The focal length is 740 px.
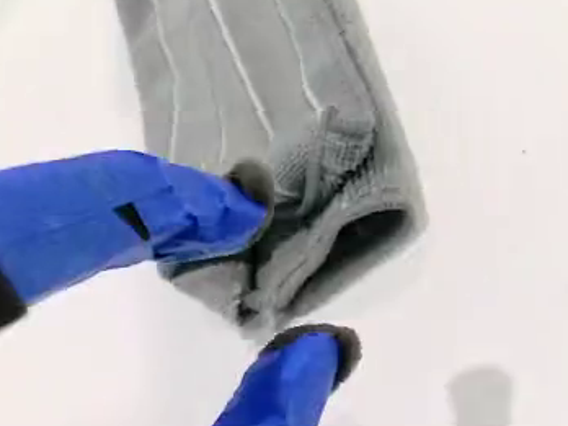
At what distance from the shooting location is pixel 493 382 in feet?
0.644

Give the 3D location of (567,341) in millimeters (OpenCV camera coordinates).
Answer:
(73, 33, 183)

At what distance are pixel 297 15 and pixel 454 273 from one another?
11.8cm

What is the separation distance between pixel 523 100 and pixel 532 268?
2.00 inches

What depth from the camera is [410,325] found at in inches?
8.84

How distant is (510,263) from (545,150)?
3.3 centimetres

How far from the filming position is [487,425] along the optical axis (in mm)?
195

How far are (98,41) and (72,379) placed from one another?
7.16 inches

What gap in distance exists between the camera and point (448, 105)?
9.22 inches

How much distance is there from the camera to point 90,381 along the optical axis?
0.360 m

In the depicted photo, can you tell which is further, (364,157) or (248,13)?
(248,13)

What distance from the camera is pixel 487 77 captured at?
224 mm

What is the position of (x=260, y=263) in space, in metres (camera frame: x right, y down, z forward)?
(-0.008, 0.018, 0.260)

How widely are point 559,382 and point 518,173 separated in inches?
2.40

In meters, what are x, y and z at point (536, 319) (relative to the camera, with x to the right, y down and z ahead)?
(0.068, 0.028, 0.191)

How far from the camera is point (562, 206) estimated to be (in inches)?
7.63

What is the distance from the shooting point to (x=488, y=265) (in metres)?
0.207

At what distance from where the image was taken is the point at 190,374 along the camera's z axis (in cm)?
30.0

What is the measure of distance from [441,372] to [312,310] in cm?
6.1
